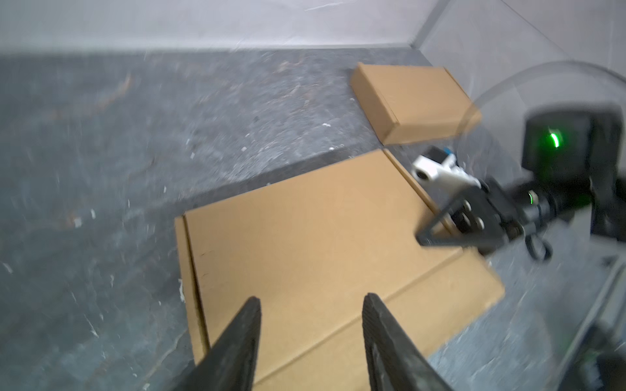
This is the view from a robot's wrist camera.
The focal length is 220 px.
Prompt: Find the distance between the folded brown box @ (413, 101) and the camera.
Response: 17.8 in

Prompt: Which object lies further away from the lens, the spot at pixel (348, 152) or the spot at pixel (247, 170)?
Response: The spot at pixel (348, 152)

Prompt: What is the distance between the folded brown box @ (413, 101) and the spot at pixel (90, 116), measured point to point?
Response: 21.2 in

Prompt: Which has the larger depth value, the spot at pixel (287, 319) or the spot at pixel (90, 116)?
Response: The spot at pixel (90, 116)

Prompt: Taking depth into account, what's the distance between the spot at pixel (528, 187) and the spot at pixel (461, 118)?
Response: 10.7 in

Prompt: between the spot at pixel (353, 331) and the spot at pixel (461, 118) which is further from camera
Response: The spot at pixel (461, 118)

Prompt: What's the camera depth reading for the spot at pixel (528, 187)?
Response: 10.3 in

